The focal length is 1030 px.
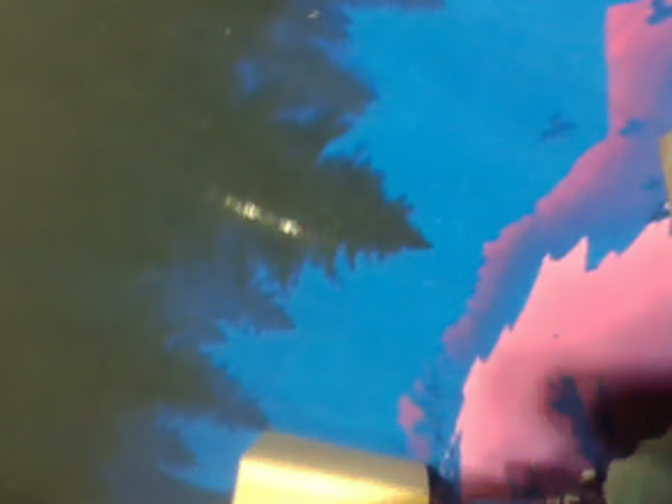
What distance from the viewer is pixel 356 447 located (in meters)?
0.38

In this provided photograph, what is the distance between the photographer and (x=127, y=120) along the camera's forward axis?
38.6 centimetres

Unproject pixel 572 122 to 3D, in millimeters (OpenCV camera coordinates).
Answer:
(86, -47, 378)

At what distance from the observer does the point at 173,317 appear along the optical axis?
1.254ft

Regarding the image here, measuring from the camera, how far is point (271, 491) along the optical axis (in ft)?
1.05

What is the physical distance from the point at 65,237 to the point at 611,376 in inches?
8.13

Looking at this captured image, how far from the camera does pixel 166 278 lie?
38.3cm

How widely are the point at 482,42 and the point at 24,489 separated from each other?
236 millimetres

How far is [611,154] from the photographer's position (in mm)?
377

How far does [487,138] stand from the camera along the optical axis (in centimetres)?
37.9

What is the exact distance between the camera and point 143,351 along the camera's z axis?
15.05 inches

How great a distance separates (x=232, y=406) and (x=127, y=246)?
7.1 centimetres

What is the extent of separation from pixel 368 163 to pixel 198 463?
127 mm

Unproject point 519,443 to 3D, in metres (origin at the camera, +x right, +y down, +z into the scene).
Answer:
(0.067, 0.070, 0.374)

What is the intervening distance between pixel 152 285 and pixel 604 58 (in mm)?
184

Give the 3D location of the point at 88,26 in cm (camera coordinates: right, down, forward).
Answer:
(-9.2, -8.4, 38.8)

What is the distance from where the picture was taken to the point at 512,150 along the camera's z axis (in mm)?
379

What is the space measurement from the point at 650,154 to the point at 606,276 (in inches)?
1.83
